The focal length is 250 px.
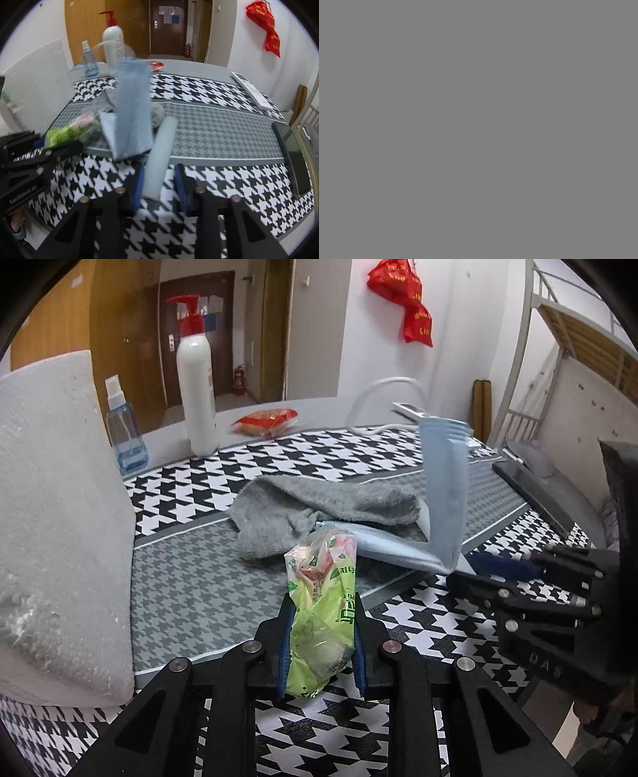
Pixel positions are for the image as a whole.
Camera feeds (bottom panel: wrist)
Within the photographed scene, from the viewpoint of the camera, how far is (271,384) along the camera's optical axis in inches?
90.78

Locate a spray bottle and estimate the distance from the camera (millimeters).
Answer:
(123, 438), 210 millimeters

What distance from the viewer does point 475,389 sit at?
5.046ft

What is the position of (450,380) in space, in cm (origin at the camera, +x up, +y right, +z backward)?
(119.3, 99.2, -141.2)

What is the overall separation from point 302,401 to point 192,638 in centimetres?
44.1

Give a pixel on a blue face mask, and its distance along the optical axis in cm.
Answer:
(445, 494), 12.0 cm

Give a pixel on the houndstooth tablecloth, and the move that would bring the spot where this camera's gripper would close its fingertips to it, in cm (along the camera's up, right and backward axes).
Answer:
(192,590), offset (-0.1, -8.5, -1.3)

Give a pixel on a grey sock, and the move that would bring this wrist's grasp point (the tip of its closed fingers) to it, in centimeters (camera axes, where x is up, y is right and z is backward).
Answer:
[319, 510], offset (5.3, -0.1, -4.9)

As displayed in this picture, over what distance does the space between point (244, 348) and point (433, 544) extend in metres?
3.754

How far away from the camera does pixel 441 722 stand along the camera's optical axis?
3.56 inches

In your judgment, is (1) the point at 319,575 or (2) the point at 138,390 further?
(2) the point at 138,390

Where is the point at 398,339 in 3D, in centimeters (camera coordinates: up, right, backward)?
(116.2, 45.7, -104.8)

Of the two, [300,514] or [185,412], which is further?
[185,412]

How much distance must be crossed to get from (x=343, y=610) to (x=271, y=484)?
0.117 m

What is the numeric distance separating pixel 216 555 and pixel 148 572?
0.057 meters

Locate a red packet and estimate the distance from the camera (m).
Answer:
(268, 420), 0.287 m

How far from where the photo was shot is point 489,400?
1585mm

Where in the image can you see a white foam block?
(60, 518)

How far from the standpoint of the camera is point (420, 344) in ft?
3.645

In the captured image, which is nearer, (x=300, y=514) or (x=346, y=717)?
(x=346, y=717)

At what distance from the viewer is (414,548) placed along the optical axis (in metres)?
0.142

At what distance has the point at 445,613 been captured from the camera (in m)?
0.144

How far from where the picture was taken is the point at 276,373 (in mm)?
2218
